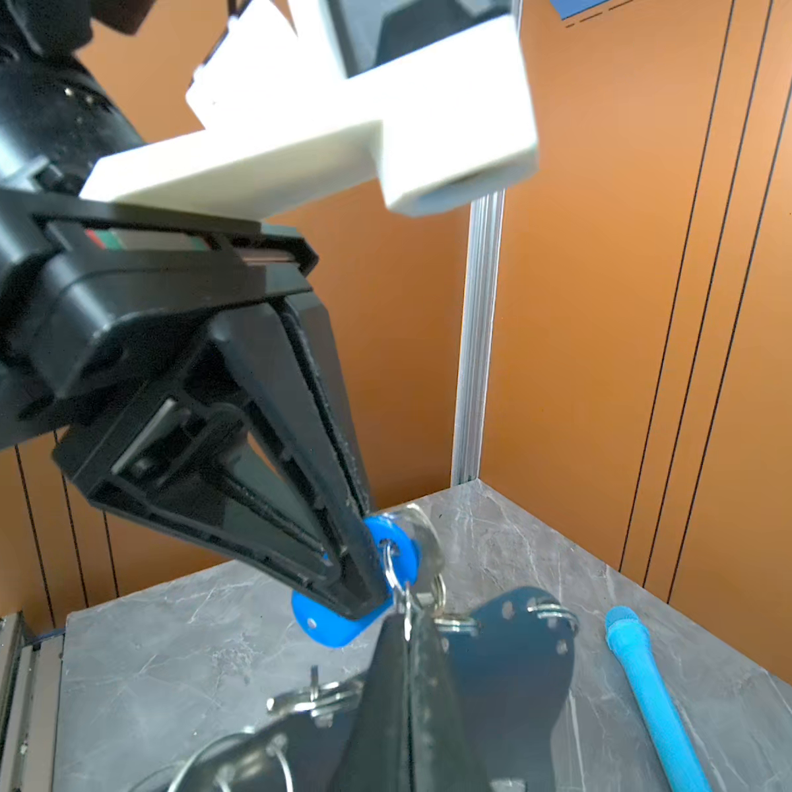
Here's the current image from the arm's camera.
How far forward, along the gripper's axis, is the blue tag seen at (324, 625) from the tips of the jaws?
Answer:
About 2.4cm, forward only.
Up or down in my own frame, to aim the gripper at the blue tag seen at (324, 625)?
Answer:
Move the gripper down.
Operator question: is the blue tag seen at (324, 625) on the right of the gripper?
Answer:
Nope
